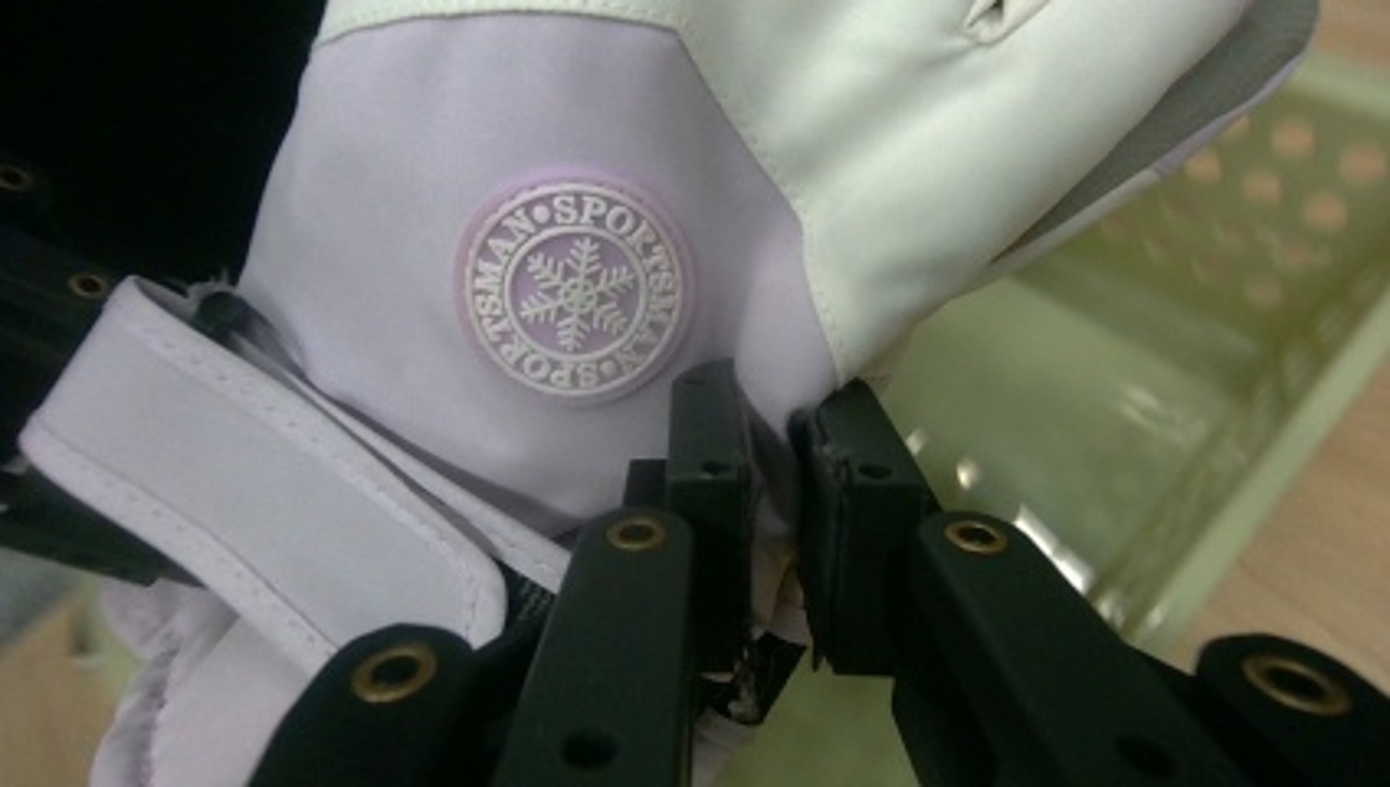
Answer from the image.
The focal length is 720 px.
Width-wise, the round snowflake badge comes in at 2.8 centimeters.
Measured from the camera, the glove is 9.2 centimeters away.
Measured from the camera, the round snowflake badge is 9.1 centimeters away.
